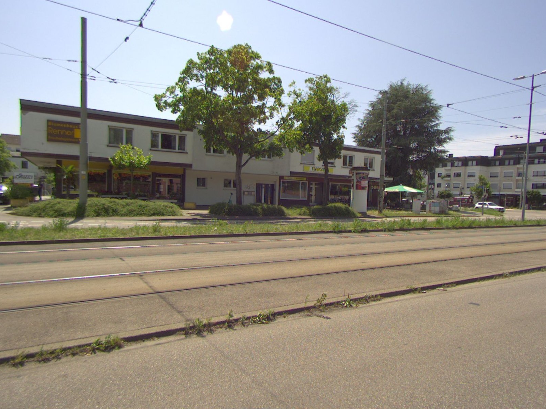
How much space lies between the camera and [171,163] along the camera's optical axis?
27.7 m

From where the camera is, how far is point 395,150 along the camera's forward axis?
161ft

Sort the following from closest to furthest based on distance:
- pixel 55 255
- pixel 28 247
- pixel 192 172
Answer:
pixel 55 255 → pixel 28 247 → pixel 192 172

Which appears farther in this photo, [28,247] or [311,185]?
[311,185]

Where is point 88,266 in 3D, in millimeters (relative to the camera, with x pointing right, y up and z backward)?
(-3611, -1157, -6427)

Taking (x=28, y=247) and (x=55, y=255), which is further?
(x=28, y=247)

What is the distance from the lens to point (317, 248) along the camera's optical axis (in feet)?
31.4

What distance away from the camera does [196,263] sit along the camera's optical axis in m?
7.18

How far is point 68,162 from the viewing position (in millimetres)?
25386

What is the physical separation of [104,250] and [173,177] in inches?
953

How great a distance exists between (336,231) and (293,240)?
128 inches

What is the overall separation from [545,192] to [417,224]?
80272 millimetres

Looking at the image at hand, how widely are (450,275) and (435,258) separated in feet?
6.77

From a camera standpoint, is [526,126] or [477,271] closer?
[477,271]

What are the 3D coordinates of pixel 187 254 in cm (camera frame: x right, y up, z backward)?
(-204, -115, -793)

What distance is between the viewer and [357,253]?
9.22m

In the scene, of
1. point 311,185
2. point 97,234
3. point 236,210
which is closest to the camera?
point 97,234

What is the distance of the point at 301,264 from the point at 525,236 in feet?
42.1

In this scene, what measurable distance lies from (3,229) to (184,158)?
19.5 m

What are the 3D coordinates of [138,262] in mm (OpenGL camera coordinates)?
(-2827, -1167, -6965)

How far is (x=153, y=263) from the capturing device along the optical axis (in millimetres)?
6905

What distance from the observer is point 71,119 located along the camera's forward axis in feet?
77.7

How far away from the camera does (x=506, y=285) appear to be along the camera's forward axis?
663cm
